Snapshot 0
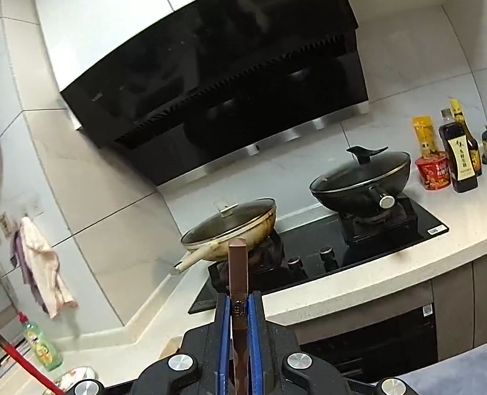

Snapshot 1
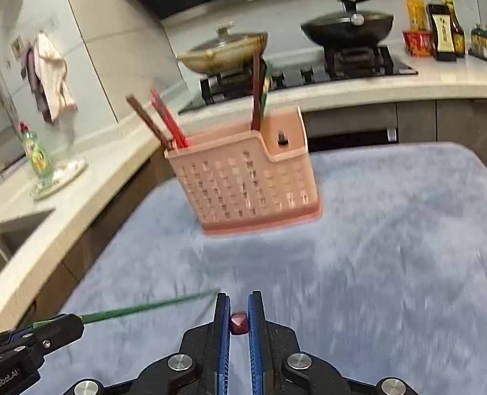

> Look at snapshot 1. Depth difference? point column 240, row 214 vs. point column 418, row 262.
0.138 metres
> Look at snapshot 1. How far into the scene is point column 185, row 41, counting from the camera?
1.261 metres
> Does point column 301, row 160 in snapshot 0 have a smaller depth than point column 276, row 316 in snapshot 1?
no
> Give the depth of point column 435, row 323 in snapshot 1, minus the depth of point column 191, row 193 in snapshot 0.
-1.040 metres
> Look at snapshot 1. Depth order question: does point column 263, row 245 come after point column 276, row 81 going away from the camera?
no
